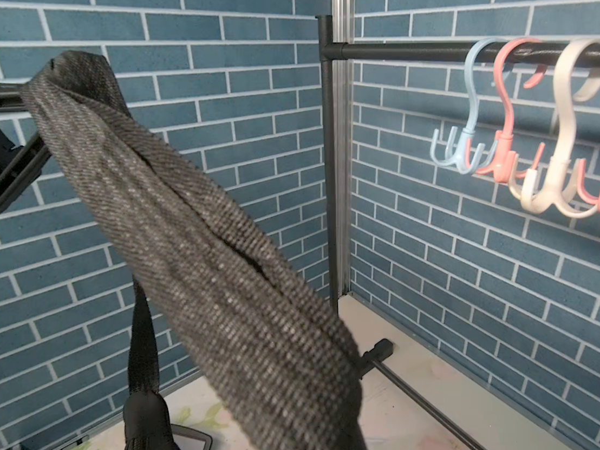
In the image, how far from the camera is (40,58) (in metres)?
0.516

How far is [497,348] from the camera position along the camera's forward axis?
2.230 feet

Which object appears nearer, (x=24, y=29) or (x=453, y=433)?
(x=24, y=29)

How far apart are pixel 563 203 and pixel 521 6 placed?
14.12 inches

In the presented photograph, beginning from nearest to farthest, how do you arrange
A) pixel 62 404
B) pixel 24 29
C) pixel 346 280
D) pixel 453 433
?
pixel 24 29, pixel 453 433, pixel 62 404, pixel 346 280

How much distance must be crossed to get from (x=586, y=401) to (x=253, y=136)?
0.735 meters

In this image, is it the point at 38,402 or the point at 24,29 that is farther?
the point at 38,402

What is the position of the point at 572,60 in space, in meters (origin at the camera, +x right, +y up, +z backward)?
(0.201, 0.112, -0.253)

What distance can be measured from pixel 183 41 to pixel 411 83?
40.9cm

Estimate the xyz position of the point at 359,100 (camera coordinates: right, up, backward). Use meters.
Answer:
(0.136, 0.256, -0.802)

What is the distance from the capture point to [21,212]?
0.557 m

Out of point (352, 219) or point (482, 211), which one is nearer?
point (482, 211)

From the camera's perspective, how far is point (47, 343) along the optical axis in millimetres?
633

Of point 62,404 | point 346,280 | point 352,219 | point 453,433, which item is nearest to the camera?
point 453,433

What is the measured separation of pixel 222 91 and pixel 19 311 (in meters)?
0.461

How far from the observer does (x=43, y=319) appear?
2.029 ft

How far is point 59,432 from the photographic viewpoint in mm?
689

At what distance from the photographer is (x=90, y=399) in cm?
70.6

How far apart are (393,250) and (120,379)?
61.6cm

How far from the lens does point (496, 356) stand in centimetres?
68.7

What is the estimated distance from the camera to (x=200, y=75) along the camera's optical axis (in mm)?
644

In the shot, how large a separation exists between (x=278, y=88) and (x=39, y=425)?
27.92 inches

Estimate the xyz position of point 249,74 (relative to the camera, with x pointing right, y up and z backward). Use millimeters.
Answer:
(-89, 262, -692)
